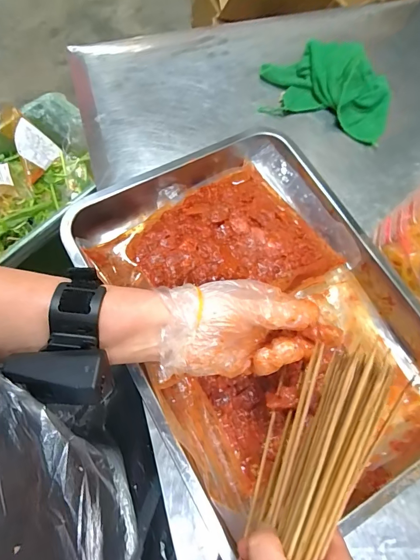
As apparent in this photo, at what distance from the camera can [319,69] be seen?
522 mm

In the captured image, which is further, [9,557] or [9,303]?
[9,303]

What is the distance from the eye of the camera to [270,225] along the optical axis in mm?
401

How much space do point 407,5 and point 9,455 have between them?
871 millimetres

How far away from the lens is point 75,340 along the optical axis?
0.242 meters

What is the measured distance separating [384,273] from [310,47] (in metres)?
0.360

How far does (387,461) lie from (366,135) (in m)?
0.417

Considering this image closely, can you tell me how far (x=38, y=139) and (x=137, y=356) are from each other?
0.674 meters

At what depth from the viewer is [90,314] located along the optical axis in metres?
0.245

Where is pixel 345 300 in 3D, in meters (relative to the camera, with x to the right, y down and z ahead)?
(0.153, 0.024, 0.404)

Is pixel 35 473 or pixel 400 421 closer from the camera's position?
pixel 35 473

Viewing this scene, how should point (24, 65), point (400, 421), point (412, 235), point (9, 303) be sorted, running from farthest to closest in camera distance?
point (24, 65)
point (412, 235)
point (400, 421)
point (9, 303)

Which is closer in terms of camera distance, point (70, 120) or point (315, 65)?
point (315, 65)

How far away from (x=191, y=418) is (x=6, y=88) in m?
1.657

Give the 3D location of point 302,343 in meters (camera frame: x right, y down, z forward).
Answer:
(0.075, 0.053, 0.289)

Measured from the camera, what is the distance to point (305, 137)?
0.511m

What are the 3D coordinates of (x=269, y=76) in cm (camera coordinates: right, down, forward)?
(8.4, -29.3, 52.5)

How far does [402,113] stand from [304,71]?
0.156 metres

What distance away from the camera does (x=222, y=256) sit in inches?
14.92

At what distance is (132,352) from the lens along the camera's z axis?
26.0cm

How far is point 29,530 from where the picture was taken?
0.168m

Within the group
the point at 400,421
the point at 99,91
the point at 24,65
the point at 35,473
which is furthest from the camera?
the point at 24,65

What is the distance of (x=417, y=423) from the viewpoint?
0.357 meters
